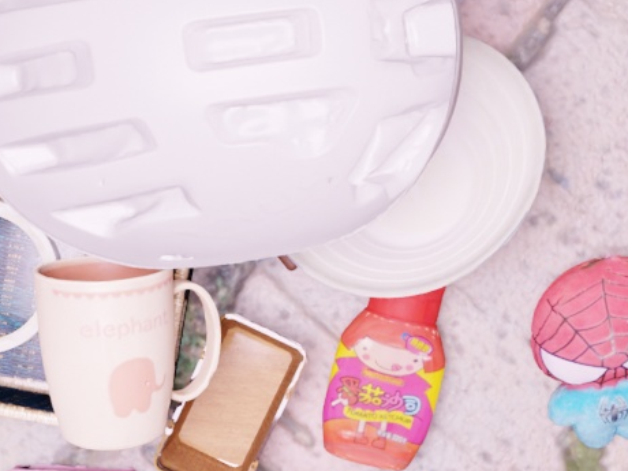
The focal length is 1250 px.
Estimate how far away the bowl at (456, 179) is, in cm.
78.4
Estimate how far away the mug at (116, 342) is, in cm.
74.8
